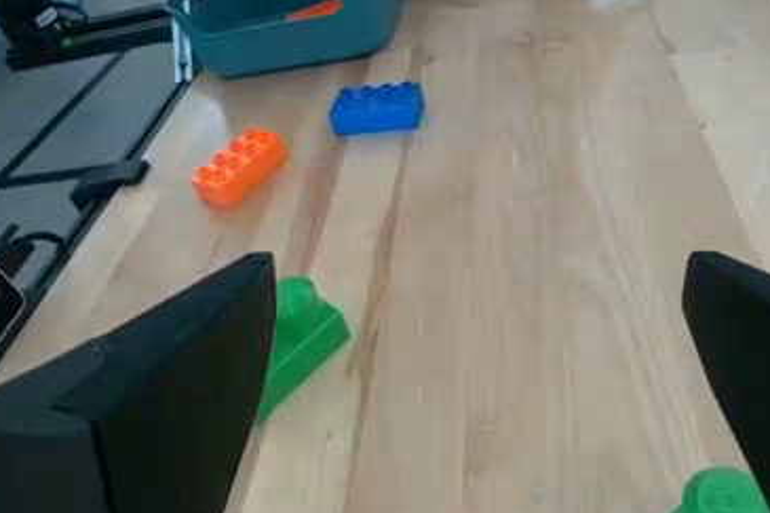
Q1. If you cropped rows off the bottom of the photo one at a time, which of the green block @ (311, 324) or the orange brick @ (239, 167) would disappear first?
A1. the green block

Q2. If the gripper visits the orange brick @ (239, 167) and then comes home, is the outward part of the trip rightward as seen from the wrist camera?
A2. no

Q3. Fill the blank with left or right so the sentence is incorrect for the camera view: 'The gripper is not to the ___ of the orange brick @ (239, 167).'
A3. right

